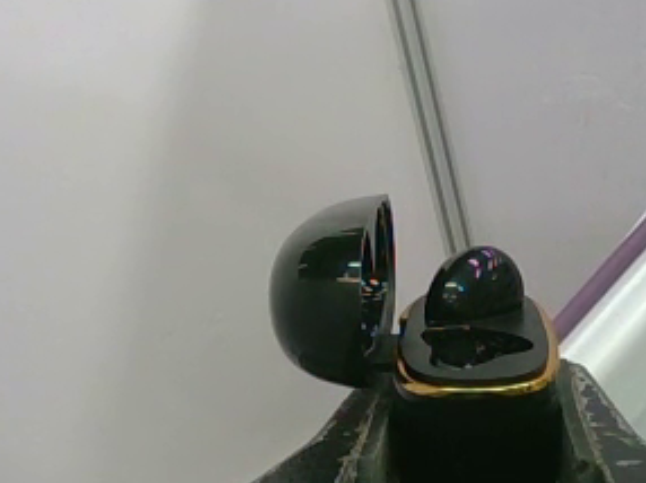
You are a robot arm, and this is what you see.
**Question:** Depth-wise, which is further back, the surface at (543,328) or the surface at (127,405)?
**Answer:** My answer is the surface at (127,405).

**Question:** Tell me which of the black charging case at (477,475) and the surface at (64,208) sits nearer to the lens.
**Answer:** The nearer one is the black charging case at (477,475).

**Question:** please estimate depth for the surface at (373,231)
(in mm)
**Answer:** It's about 127 millimetres away.

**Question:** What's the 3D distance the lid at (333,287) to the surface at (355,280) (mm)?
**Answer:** Somewhere around 3 millimetres.

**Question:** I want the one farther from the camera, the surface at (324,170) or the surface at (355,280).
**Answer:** It would be the surface at (324,170).

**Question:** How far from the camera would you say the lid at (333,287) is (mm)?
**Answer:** Depth: 116 millimetres.

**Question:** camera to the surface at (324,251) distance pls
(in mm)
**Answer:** I'd say 119 millimetres.

